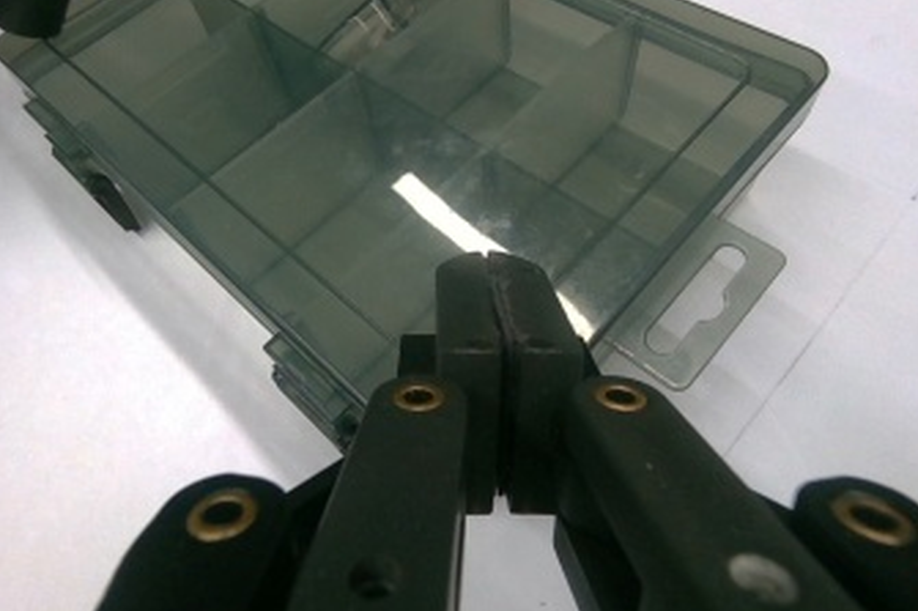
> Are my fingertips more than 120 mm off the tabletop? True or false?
False.
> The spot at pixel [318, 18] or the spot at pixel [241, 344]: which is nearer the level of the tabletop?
spot at pixel [241, 344]
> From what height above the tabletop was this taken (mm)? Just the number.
149
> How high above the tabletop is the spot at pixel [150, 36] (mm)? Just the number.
31
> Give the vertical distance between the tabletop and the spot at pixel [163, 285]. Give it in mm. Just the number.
0
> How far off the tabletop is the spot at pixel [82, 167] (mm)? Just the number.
30
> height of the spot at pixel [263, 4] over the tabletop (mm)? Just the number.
42
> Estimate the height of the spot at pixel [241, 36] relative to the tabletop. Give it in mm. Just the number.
39
